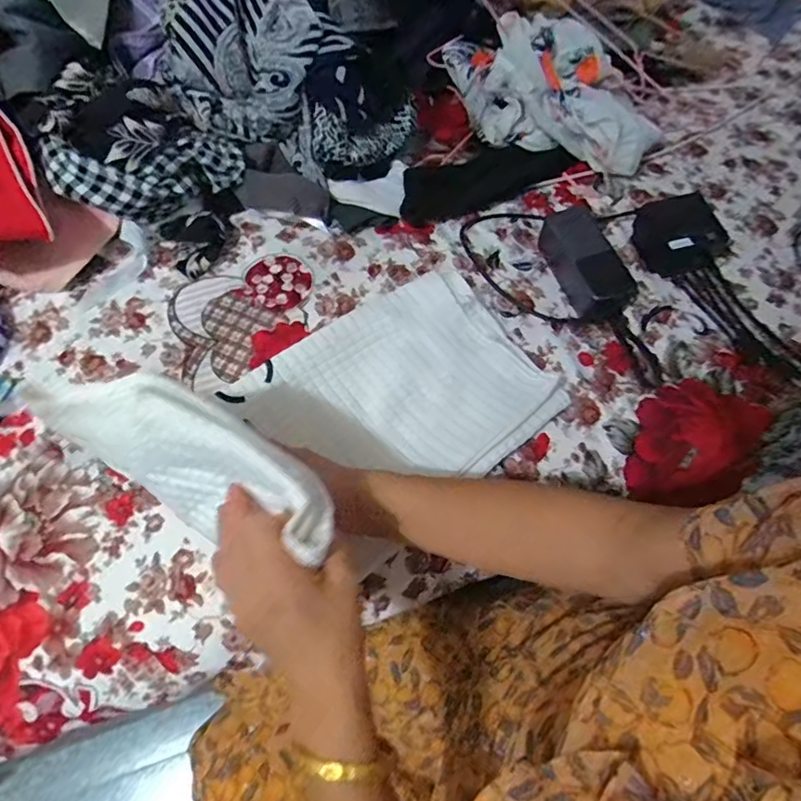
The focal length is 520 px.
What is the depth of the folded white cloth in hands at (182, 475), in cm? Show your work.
Endpoints: (55, 383), (316, 568)
Physical size ≈ 23.4 cm
Size in pixels = √((316 - 55)² + (568 - 383)²) = 320 px
Distance from the camera = focal length × physical size / size in pixels = 520 × 23.4 / 320 = 38.0 cm
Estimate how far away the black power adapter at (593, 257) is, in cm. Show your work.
Endpoints: (554, 212), (615, 315)
Physical size ≈ 13.4 cm
Size in pixels = √((615 - 554)² + (315 - 212)²) = 120 px
Distance from the camera = focal length × physical size / size in pixels = 520 × 13.4 / 120 = 58.1 cm
